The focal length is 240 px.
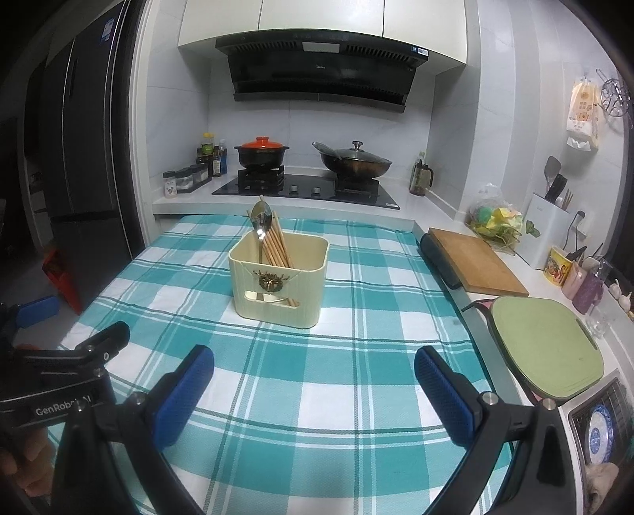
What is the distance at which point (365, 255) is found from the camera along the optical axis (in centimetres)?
65.9

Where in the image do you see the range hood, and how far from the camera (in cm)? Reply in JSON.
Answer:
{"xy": [323, 67], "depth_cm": 80.9}

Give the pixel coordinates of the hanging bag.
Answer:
(583, 111)

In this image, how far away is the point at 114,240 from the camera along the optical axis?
0.83 meters

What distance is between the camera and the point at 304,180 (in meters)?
1.12

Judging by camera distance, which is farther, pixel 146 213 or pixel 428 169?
pixel 428 169

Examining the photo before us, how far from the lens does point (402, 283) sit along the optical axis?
1.833 feet

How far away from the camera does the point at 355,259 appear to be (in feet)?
2.09

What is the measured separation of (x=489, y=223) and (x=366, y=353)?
26.76 inches

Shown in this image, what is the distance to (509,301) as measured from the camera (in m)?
0.40

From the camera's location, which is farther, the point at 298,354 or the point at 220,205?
the point at 220,205

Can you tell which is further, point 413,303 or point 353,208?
point 353,208

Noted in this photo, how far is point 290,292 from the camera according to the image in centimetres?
38.3

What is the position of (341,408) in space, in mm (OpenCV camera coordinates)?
(39, 186, 300)

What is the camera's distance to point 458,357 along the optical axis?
0.37 meters

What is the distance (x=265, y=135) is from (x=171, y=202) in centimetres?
65.9

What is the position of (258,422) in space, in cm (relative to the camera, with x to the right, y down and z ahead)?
(-7.2, 19.5, 27.3)

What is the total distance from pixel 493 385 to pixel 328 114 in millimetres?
1309

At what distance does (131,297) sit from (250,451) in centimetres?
42.0
